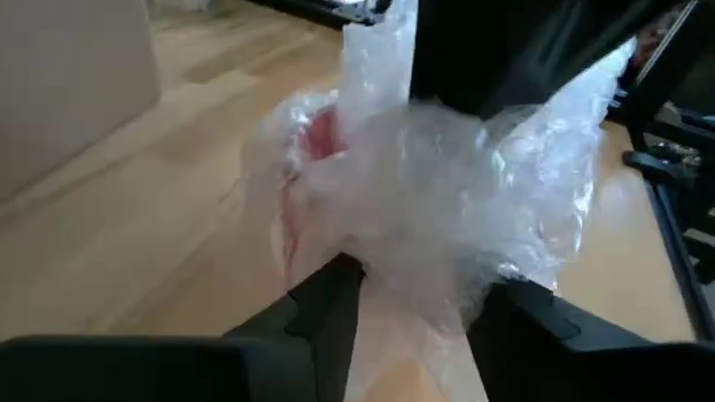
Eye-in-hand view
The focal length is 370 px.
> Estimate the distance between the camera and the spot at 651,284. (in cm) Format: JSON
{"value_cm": 26.9}
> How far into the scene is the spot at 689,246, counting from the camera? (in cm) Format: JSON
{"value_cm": 53.1}
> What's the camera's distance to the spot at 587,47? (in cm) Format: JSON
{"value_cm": 8.5}
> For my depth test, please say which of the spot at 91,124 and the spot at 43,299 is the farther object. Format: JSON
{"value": "spot at 91,124"}
